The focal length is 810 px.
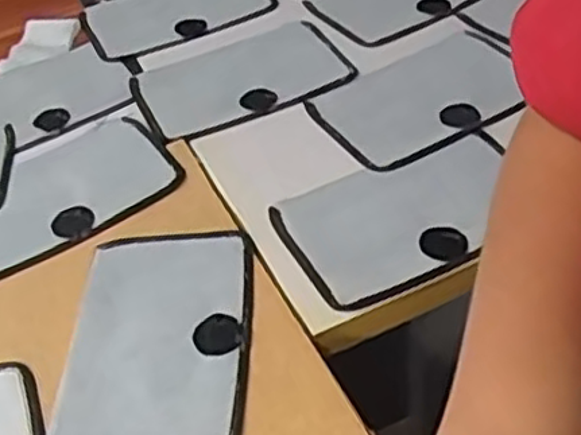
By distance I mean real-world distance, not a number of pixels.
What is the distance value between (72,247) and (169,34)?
32.5cm

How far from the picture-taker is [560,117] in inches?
12.67

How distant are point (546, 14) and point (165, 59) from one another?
619mm

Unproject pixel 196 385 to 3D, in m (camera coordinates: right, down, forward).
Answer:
(-0.069, 0.122, 0.595)

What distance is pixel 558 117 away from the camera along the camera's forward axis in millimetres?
323

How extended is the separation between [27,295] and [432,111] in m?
0.404

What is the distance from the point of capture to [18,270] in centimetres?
69.3

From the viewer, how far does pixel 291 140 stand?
2.535 ft

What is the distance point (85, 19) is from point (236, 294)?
470 millimetres

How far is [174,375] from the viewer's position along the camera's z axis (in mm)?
605

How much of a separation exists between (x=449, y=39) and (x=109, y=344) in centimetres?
47.7

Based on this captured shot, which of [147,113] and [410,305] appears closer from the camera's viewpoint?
[410,305]

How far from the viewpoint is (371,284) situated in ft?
2.109

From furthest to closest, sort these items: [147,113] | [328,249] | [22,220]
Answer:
[147,113]
[22,220]
[328,249]

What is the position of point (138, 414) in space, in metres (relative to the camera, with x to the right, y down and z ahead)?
(-0.109, 0.140, 0.584)

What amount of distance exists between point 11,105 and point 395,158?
41.8 cm

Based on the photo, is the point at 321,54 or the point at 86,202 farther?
the point at 321,54

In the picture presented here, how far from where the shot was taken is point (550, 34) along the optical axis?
0.328 m

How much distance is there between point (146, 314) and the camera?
645mm

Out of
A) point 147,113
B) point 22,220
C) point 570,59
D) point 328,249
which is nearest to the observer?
point 570,59

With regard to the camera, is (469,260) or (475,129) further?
(475,129)

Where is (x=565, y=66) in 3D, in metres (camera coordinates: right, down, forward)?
(0.108, -0.059, 0.317)

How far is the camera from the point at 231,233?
695mm
